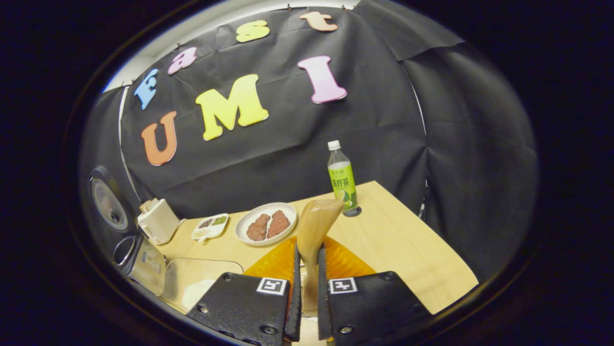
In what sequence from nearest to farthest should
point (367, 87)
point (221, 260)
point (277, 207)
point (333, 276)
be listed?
point (333, 276)
point (221, 260)
point (277, 207)
point (367, 87)

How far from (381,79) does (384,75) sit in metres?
0.038

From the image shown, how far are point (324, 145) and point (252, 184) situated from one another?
397 mm

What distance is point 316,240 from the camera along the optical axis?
0.334 feet

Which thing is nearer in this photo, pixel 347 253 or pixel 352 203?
pixel 347 253

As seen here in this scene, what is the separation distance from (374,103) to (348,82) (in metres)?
0.166

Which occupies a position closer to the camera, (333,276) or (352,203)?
(333,276)

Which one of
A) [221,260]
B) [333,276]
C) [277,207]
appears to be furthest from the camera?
[277,207]

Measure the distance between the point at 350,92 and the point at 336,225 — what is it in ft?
2.061

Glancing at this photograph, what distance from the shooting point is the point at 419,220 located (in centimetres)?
28.6

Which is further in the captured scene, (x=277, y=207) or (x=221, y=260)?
(x=277, y=207)

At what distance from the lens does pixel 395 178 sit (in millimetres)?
717

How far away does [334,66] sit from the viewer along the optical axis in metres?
0.537

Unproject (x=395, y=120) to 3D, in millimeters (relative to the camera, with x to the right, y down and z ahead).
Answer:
(428, -311, 615)

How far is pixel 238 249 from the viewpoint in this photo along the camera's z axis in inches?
13.65

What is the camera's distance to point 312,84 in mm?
579

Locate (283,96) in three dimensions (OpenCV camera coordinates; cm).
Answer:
(-10.8, -41.1, 60.2)

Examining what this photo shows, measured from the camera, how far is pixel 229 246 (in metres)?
0.362

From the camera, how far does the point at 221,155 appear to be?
0.641 meters

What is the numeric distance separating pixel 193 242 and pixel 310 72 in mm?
928

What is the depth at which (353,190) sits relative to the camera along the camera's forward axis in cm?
39.3

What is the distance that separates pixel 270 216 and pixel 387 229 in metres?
0.340

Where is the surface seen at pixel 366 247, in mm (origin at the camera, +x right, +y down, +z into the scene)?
(123, 168, 273)
